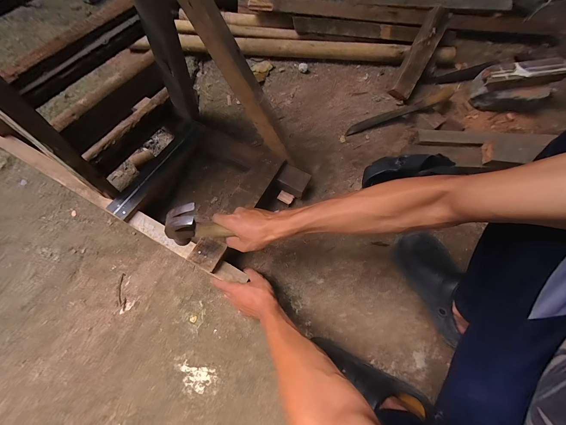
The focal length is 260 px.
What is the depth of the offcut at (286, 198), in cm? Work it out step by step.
Endpoints: (278, 193), (293, 201)
Actual span ≈ 4.3 cm
Span in pixels = sqrt((293 - 278)^2 + (201 - 193)^2) = 17 px
Depth = focal length * actual span / span in pixels = 260 * 4.3 / 17 = 65.8 cm
